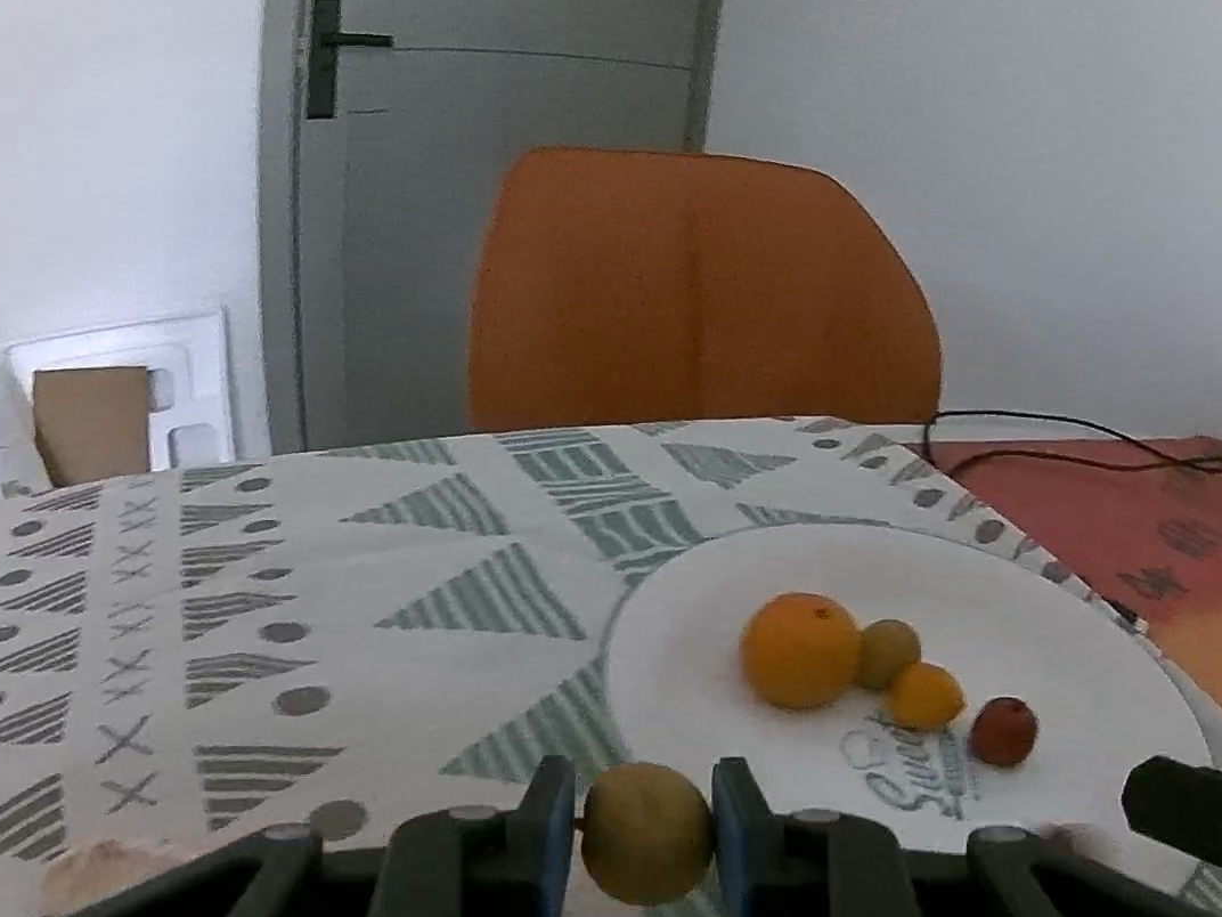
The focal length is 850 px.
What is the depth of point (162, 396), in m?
1.42
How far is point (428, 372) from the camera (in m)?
1.65
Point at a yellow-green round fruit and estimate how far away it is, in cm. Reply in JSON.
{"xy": [646, 826], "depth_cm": 12.9}
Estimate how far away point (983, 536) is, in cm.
41.7
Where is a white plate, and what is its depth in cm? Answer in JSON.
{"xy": [1001, 625], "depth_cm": 32.4}
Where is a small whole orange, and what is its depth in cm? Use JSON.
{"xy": [799, 646], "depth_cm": 28.3}
